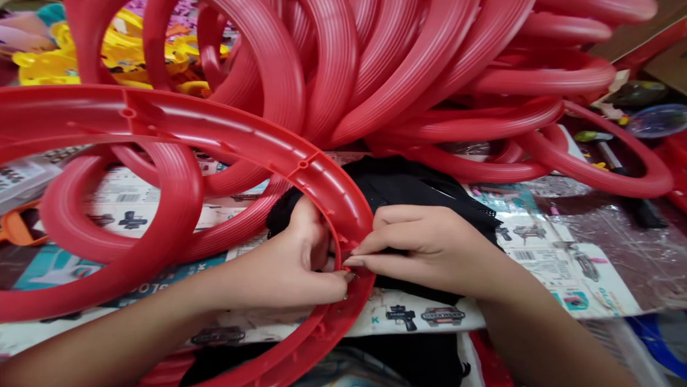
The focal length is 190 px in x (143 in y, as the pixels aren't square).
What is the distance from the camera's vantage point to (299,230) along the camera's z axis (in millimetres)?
139

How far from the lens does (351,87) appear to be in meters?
0.192

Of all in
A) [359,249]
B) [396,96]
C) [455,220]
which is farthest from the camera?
[396,96]

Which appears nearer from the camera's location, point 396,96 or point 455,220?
point 455,220

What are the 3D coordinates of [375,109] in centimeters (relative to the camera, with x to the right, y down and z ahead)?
(3.1, -10.9, 18.6)

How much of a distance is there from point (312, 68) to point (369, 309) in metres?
0.334

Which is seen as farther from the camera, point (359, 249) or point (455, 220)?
point (359, 249)

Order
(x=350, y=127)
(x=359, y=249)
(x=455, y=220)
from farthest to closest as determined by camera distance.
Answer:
1. (x=350, y=127)
2. (x=359, y=249)
3. (x=455, y=220)

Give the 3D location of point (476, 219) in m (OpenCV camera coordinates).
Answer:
(0.168, 0.044, 0.236)

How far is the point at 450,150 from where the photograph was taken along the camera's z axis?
33.3 cm

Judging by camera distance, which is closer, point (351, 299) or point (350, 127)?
point (351, 299)

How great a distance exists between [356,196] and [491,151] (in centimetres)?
32.7

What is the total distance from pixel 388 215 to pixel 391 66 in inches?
7.45

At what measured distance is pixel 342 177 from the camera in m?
0.151

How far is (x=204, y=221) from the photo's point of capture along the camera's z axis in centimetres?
25.1

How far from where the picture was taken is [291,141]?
136mm

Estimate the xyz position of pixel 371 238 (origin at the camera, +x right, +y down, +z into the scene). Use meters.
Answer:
(0.020, 0.042, 0.133)

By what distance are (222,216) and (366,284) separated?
8.25 inches

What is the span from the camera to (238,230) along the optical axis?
0.742ft

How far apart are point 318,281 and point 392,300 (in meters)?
0.141

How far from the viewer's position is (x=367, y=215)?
0.519 ft

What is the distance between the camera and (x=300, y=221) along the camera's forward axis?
0.143 meters

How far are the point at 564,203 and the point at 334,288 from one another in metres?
0.391
